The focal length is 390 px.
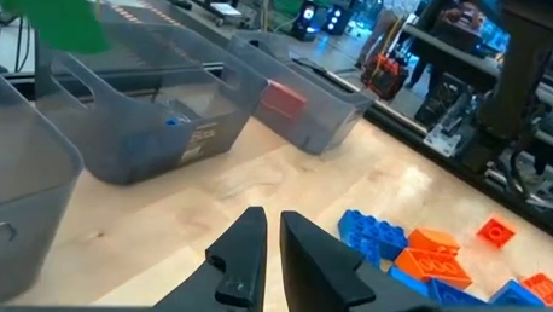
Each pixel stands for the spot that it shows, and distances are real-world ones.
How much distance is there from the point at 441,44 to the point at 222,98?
38.79 inches

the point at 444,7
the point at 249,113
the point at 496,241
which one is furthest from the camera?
the point at 444,7

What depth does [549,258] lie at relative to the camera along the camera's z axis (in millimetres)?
582

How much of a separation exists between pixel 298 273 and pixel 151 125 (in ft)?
0.739

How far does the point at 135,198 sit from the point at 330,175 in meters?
0.261

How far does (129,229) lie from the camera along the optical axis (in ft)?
0.897

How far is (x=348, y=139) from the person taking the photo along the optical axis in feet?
2.070

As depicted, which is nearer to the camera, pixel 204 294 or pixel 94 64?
pixel 204 294

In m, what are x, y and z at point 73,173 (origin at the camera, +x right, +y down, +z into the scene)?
(-0.105, 0.009, 0.190)

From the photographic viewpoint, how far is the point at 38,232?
17.1 centimetres

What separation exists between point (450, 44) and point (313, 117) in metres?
0.935

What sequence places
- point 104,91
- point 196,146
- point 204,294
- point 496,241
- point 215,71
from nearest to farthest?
point 204,294 → point 104,91 → point 196,146 → point 215,71 → point 496,241

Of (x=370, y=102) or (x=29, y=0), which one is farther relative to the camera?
(x=370, y=102)

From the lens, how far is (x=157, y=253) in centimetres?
26.7

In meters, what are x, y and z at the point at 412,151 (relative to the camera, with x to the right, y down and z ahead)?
(0.236, -0.007, 0.716)

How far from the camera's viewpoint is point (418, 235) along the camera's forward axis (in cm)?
40.2

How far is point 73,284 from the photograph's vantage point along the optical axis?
21.7cm

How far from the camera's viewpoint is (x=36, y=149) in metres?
0.210

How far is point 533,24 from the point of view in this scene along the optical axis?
0.448 m

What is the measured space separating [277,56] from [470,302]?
0.449 meters

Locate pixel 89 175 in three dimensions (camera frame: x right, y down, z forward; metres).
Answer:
(-0.150, 0.016, 0.300)

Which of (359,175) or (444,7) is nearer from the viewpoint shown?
(359,175)

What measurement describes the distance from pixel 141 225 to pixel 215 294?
0.792ft
